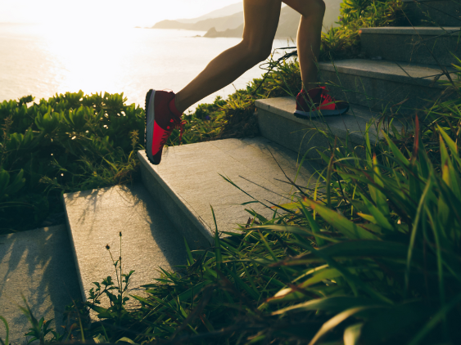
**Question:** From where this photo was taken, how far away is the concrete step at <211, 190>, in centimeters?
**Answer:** Estimated at 140.1 centimeters.

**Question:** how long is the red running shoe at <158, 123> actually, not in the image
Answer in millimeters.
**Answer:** Looks like 247 millimeters.

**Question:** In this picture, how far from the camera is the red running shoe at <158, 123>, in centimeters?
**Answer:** Looks like 157.3 centimeters.

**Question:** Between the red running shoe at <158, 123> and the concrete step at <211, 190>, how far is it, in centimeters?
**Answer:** The distance is about 32.0 centimeters.

